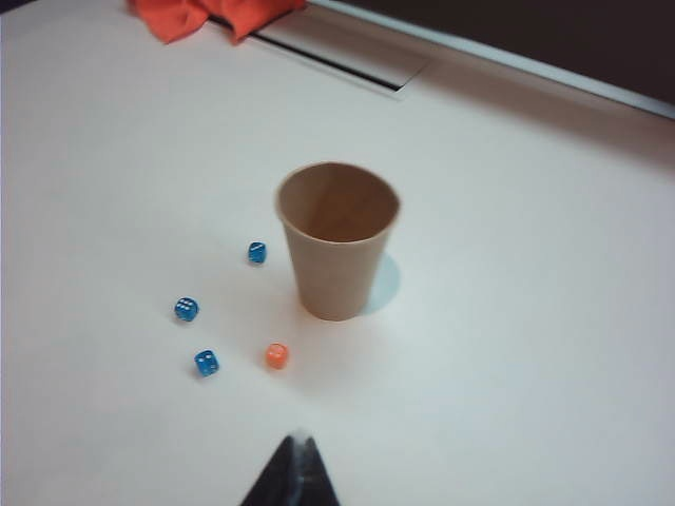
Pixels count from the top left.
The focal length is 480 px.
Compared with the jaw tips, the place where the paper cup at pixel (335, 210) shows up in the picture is higher.
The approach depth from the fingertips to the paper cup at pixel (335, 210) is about 238mm.
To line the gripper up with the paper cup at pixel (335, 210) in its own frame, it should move 1mm to the left and 68mm down.
